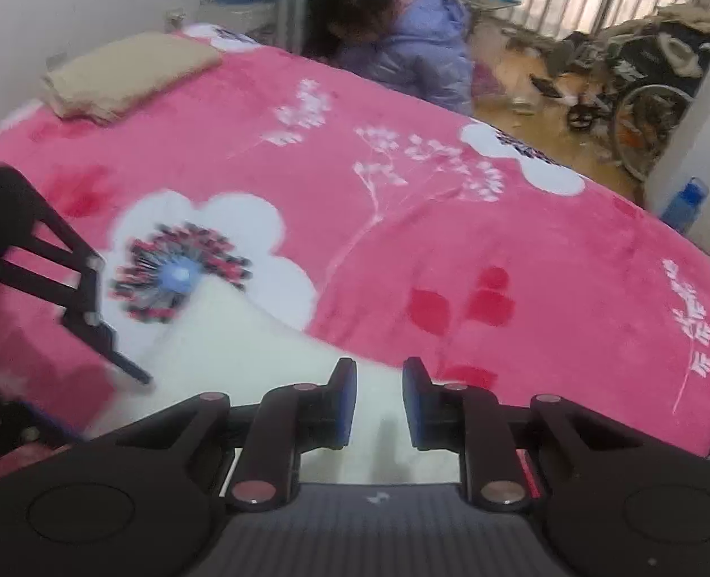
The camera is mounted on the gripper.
(1) Tell me which of the surface at x=556, y=13 and the lilac jacket at x=417, y=50 is more distant from the lens. Format: JSON
Solution: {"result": "surface at x=556, y=13"}
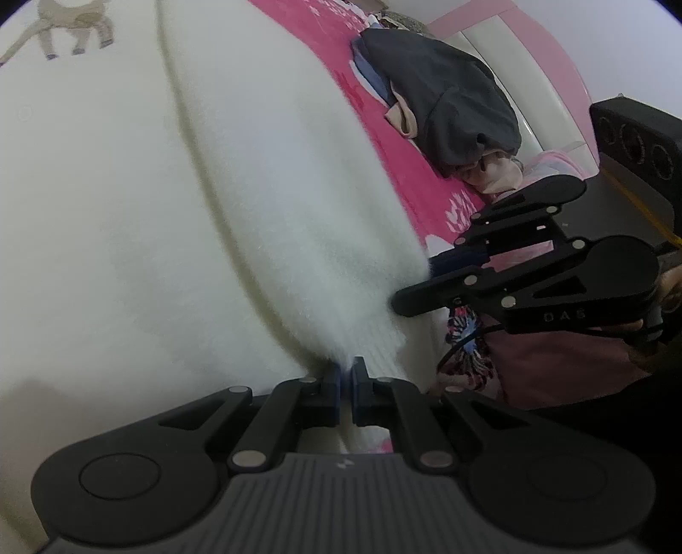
(2) Tell me which of the surface at x=571, y=126 and the surface at x=467, y=179 is more distant from the lens. Format: JSON
Solution: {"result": "surface at x=571, y=126"}
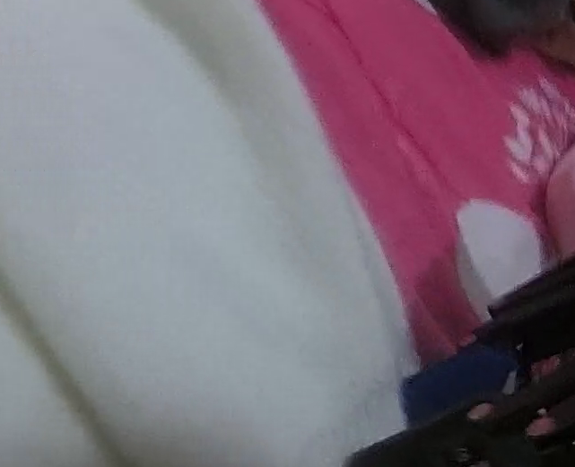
(3) Tell me which of the surface at x=95, y=350 and the pink blanket at x=330, y=36 is more distant from the lens. Format: JSON
Solution: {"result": "pink blanket at x=330, y=36"}
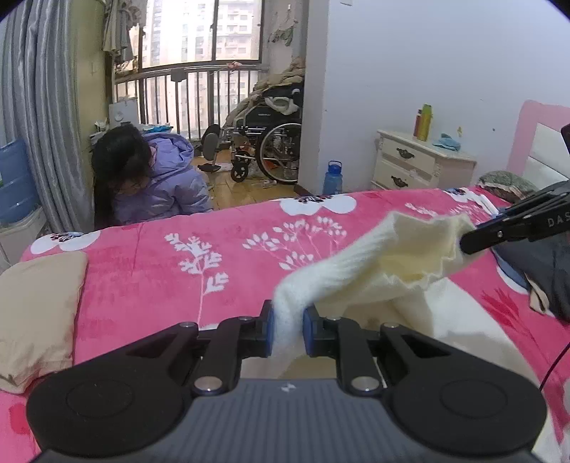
(4) Tell me which of the surface at x=181, y=95 and the surface at x=249, y=158 is more distant from the lens. Format: JSON
Solution: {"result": "surface at x=181, y=95"}
